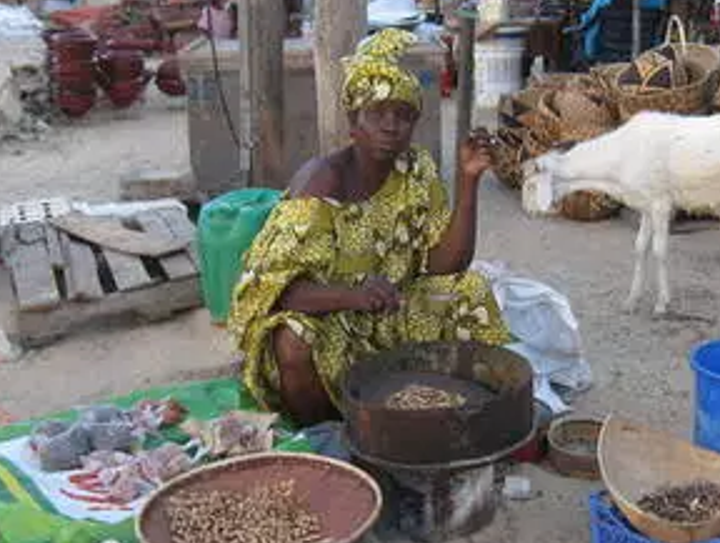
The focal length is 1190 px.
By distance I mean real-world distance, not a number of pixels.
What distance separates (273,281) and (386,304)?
0.39 metres

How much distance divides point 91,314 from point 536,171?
243 centimetres

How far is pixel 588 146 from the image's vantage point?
6.10 meters

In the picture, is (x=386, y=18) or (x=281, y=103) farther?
(x=386, y=18)

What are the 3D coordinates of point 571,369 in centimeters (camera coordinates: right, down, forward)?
(88, 41, 492)

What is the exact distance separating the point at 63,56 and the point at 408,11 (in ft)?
12.2

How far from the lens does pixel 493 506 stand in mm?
3865

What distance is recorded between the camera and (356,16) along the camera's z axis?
198 inches

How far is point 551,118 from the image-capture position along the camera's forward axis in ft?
26.7

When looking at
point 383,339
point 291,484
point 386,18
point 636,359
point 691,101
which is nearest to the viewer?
point 291,484

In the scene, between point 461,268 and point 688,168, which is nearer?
point 461,268

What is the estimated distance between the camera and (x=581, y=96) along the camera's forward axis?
808 centimetres

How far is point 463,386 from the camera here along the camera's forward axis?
3928 millimetres

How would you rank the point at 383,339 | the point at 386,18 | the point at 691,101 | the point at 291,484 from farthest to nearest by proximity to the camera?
the point at 386,18
the point at 691,101
the point at 383,339
the point at 291,484

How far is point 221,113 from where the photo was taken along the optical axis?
7.74 metres

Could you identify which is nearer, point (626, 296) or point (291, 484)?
point (291, 484)

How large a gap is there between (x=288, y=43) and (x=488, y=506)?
4998 mm

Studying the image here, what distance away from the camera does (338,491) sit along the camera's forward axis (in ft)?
11.3

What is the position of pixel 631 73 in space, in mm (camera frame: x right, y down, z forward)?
(1892, -1377, 8145)

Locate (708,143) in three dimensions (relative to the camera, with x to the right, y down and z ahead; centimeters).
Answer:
(167, -61, 559)

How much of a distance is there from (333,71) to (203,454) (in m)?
1.87

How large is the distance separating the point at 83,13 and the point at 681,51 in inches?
323

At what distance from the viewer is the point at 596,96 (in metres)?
8.15
